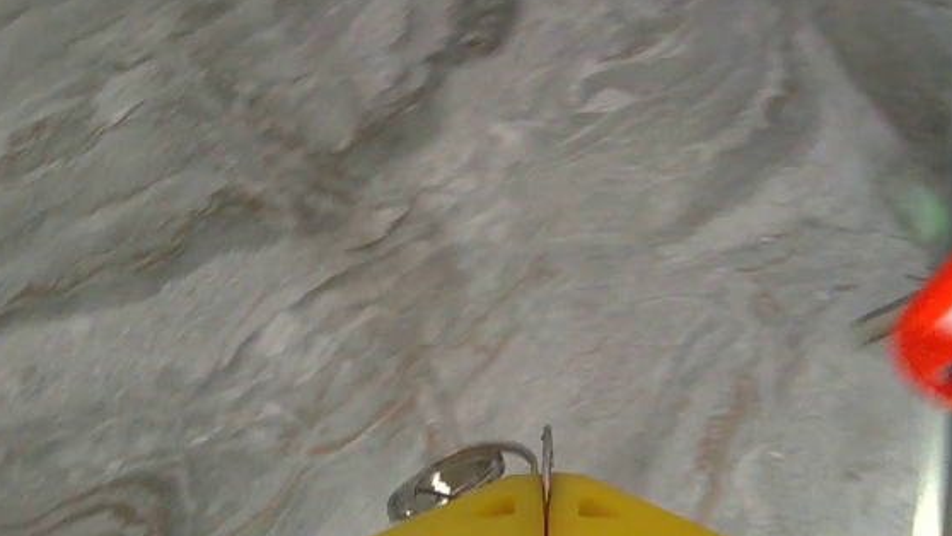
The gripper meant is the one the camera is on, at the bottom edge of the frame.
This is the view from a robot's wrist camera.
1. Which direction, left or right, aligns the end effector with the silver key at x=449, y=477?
Left
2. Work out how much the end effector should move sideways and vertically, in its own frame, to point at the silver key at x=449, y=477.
Left 3.8 cm; down 12.8 cm
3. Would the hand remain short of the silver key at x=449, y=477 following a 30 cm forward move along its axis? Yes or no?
No
